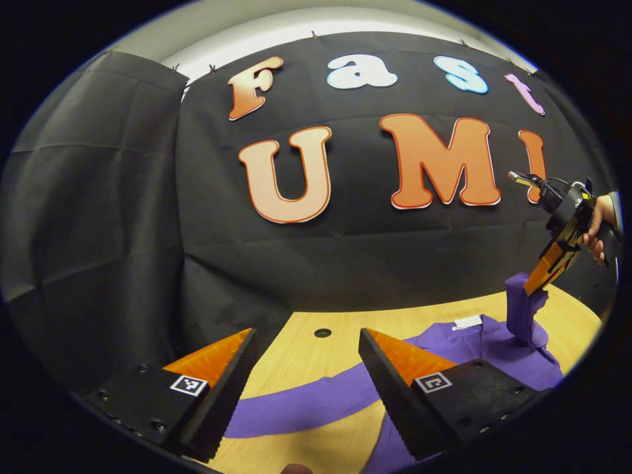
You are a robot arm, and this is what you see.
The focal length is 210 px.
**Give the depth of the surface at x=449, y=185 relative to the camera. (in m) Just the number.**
0.535

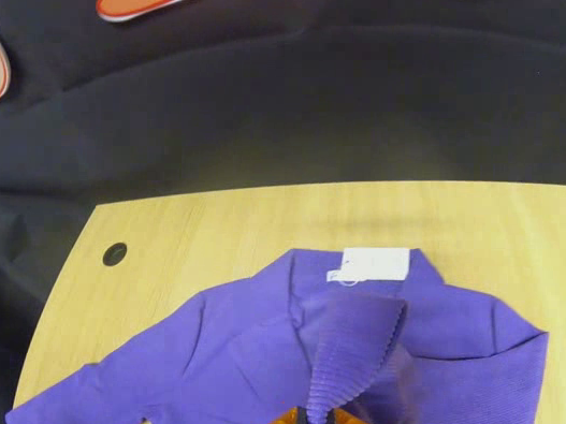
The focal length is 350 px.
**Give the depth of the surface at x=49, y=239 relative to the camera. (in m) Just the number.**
0.696

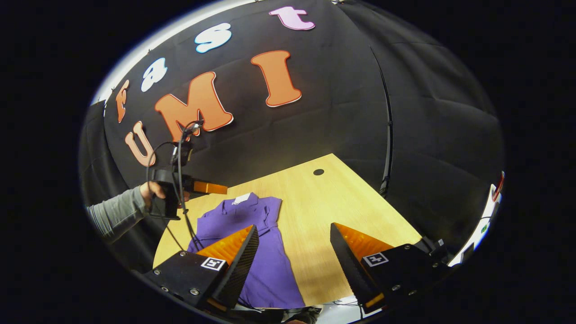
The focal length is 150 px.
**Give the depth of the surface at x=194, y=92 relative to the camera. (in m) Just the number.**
0.441

